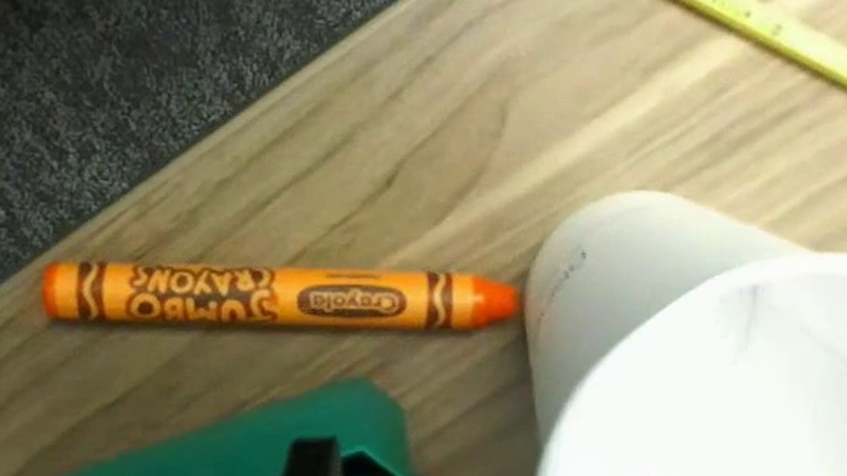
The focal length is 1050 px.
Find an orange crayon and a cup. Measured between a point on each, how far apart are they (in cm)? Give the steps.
Orange crayon: pixel (272, 298), depth ≈ 27.0 cm
Cup: pixel (623, 278), depth ≈ 20.7 cm
Gap in the image plane ≈ 8.0 cm
Depth gap = 27.0 - 20.7 = 6.3 cm
Total distance = sqrt(gap in the image plane^2 + depth gap^2) = sqrt(8.0^2 + 6.3^2) = 10.2 cm
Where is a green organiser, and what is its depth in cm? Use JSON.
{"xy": [200, 470], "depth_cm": 27.2}
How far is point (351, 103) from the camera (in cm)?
27.2
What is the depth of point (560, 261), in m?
0.26
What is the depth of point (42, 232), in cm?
104.5
